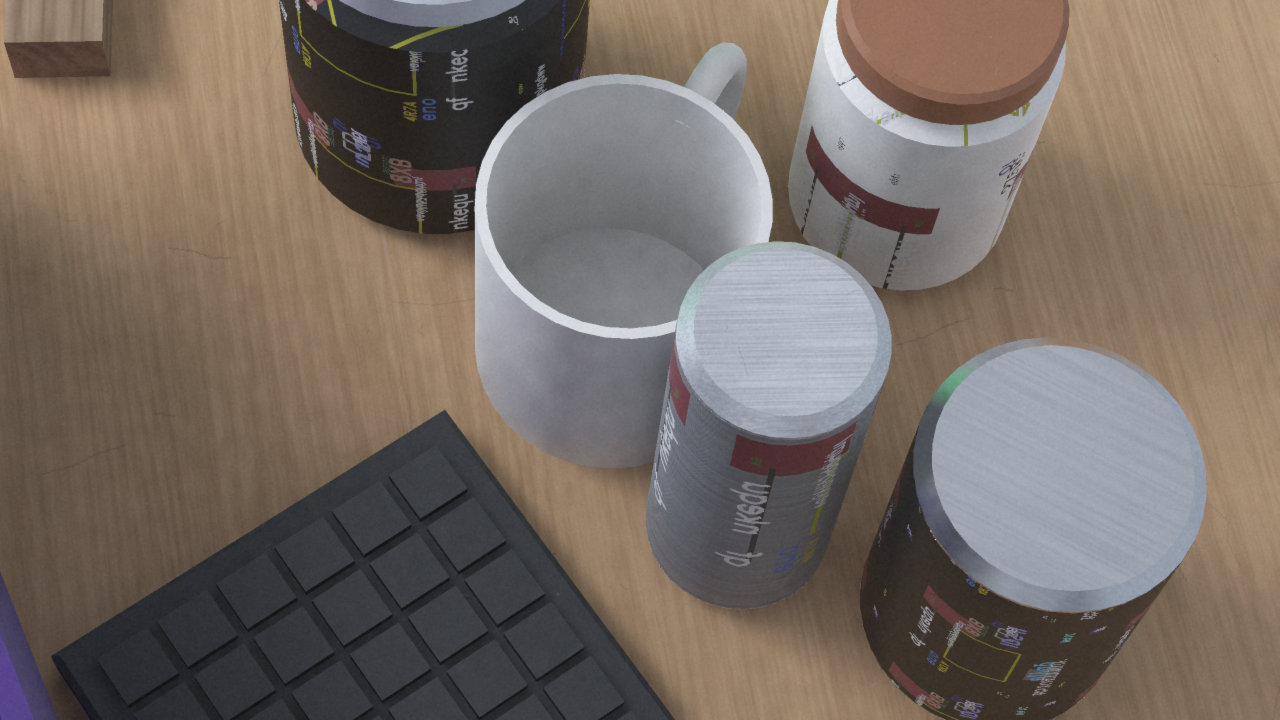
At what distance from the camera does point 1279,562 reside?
2.537 feet

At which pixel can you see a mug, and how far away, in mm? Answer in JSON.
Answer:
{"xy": [606, 249], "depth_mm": 799}

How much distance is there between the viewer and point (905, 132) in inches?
28.17

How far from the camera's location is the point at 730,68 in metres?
0.74

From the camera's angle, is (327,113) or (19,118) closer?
(327,113)

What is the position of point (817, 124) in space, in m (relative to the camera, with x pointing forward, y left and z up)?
(0.751, -0.050, 0.066)

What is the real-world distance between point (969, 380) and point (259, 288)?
0.23 m

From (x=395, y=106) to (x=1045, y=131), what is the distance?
218 mm

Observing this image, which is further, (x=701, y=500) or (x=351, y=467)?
(x=351, y=467)

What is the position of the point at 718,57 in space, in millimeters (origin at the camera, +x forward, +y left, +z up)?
(743, -22, 84)

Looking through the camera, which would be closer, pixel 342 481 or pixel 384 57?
pixel 384 57

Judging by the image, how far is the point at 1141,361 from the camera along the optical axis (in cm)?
79.8

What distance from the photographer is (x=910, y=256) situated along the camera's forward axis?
0.78m

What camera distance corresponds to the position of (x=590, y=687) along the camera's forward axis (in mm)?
728

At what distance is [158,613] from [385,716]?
69 mm

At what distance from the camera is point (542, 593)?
0.74m

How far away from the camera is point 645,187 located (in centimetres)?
77.5

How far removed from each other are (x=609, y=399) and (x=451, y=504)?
5.9 cm
